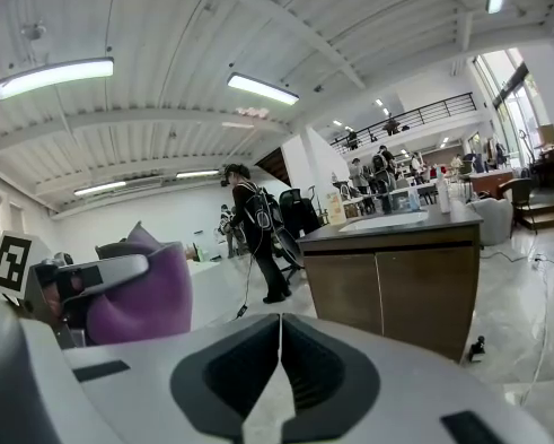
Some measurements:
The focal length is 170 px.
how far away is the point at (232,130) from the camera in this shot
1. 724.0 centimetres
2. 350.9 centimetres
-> 2
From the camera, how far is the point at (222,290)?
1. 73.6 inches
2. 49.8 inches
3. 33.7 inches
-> 1
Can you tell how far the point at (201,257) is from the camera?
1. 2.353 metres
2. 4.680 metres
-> 1
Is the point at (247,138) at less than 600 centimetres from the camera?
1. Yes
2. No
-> 1
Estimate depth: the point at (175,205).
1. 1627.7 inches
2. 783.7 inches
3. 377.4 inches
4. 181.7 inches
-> 4
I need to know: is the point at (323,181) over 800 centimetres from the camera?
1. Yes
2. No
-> 2
